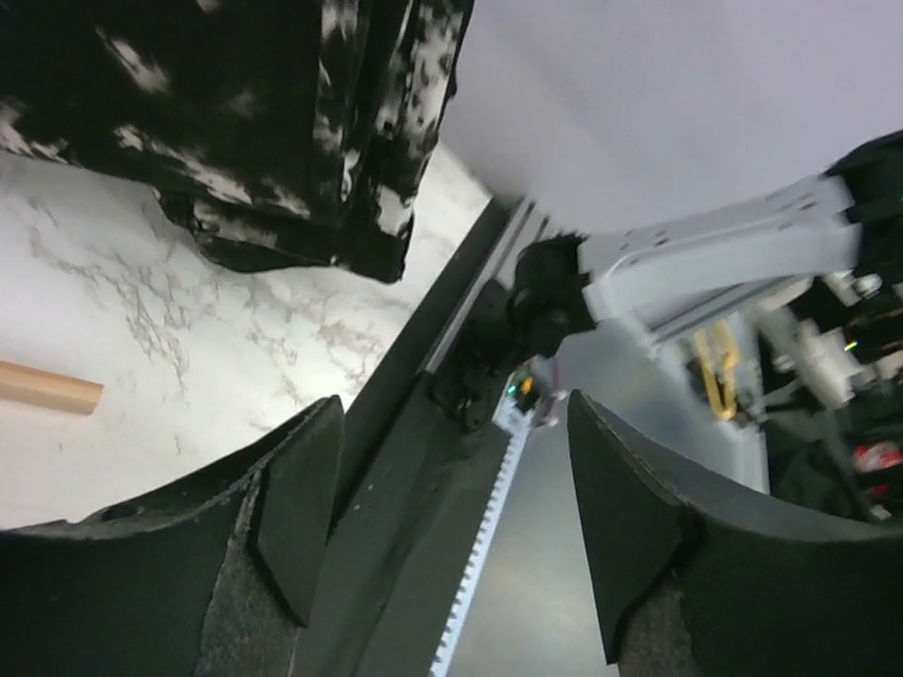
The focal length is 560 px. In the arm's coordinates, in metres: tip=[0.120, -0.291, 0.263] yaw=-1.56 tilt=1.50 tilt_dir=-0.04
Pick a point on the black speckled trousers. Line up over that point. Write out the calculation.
Black speckled trousers: pixel (280, 120)
Where the gripper would land: (186, 573)
Gap right in the picture ≈ -0.050 m, after correcting for the viewing angle (in raw pixels, the point is right of the landing spot)
Gap up in the picture ≈ 0.189 m
Picture right, in the arm's axes = (cos(yaw), sin(yaw)) = (cos(-1.56), sin(-1.56)) = (0.011, -1.000)
Picture up, in the arm's axes = (-sin(yaw), cos(yaw)) = (1.000, 0.011)
Move = gap right * picture right + gap up * picture up = -0.050 * (0.011, -1.000) + 0.189 * (1.000, 0.011) = (0.188, 0.052) m
Target = tip + move = (0.120, -0.291) + (0.188, 0.052) = (0.308, -0.239) m
Length of the move = sqrt(0.188^2 + 0.052^2) = 0.195 m
Lined up to begin with (within 0.02 m)? 0.195 >= 0.02, so no
